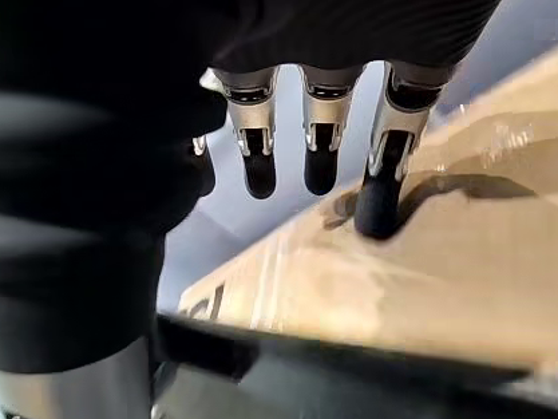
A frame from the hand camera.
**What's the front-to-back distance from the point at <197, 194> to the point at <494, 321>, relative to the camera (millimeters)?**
52 mm

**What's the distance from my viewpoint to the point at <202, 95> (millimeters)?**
63 mm

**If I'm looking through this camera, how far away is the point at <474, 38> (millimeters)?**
89 mm

